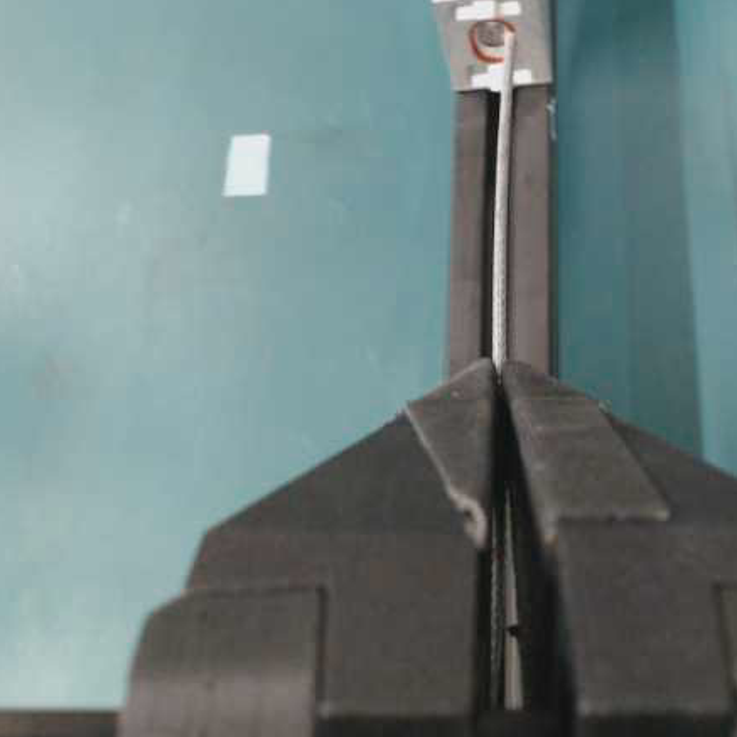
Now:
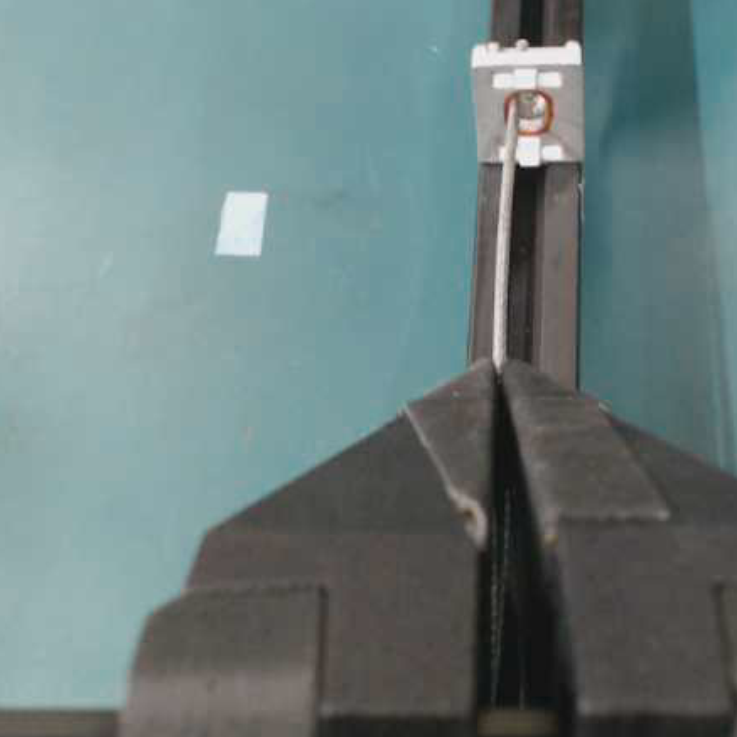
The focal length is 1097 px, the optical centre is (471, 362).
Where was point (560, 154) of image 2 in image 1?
[529, 77]
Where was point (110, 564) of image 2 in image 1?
[147, 492]
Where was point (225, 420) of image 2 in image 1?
[241, 354]
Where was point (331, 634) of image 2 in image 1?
on the gripper
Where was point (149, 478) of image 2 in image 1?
[175, 412]
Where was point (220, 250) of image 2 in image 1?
[227, 192]
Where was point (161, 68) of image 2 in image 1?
[155, 21]
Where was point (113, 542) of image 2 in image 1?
[148, 472]
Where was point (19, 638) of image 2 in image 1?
[71, 564]
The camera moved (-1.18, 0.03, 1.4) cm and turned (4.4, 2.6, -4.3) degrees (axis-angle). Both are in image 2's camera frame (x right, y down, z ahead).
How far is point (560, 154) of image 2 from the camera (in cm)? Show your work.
Same point in image 1: (529, 77)
Lens distortion: small
With the camera's turn undone = (529, 77) rotated by (-4.4, -2.6, 4.3) degrees = (496, 169)
Shift in x = 496 - 560 = -64 px
Pixels from centre = 496 - 471 = 25 px
Depth = (focal length * move right - pixels from centre * move ahead) / shift = (1097 * (-1.18) - 25 * 1.4) / (-64) = (-1294.46 - 35) / (-64) = -1329.46 / (-64) = 20.8 cm
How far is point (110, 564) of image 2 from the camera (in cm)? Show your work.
Same point in image 1: (147, 492)
Lens distortion: small
With the camera's turn undone = (147, 492) rotated by (-4.4, -2.6, 4.3) degrees = (76, 554)
Shift in x = 76 - 110 = -34 px
Pixels from centre = 76 - 471 = -395 px
Depth = (focal length * move right - pixels from centre * move ahead) / shift = (1097 * (-1.18) - (-395) * 1.4) / (-34) = (-1294.46 - (-553)) / (-34) = -741.46 / (-34) = 21.8 cm
